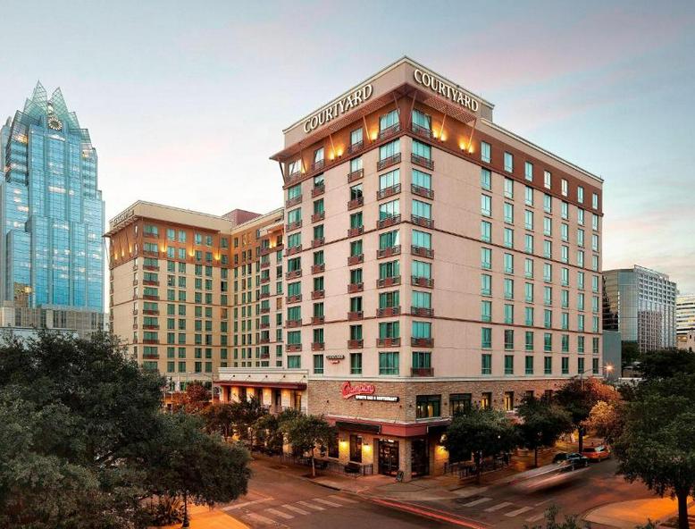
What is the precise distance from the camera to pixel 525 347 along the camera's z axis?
6812 centimetres

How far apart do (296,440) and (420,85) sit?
37976 millimetres

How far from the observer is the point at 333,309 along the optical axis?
205ft

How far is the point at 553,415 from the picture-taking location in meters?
54.7

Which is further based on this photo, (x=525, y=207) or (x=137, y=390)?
(x=525, y=207)

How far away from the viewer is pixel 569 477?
5234 cm

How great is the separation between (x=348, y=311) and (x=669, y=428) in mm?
34658

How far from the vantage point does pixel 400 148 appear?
55.8 metres

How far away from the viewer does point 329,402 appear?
61.7 m

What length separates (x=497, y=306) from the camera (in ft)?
212

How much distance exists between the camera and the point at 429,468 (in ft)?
178

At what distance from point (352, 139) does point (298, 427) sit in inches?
1259

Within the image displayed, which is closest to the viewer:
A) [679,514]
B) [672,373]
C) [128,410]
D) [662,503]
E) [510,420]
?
[128,410]

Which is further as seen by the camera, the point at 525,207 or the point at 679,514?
the point at 525,207

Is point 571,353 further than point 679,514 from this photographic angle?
Yes

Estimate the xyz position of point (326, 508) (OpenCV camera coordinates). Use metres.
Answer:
(-1.64, 19.12, 42.59)

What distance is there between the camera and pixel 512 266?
221ft

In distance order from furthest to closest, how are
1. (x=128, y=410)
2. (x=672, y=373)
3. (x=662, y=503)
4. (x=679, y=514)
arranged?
(x=672, y=373) → (x=662, y=503) → (x=679, y=514) → (x=128, y=410)

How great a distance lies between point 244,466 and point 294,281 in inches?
1536

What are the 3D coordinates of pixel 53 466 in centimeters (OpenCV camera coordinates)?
(-1074, 738, 1986)

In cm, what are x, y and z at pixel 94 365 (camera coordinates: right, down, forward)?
(-1226, 486, 2634)

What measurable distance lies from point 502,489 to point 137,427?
34329mm

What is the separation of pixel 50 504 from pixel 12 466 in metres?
1.91
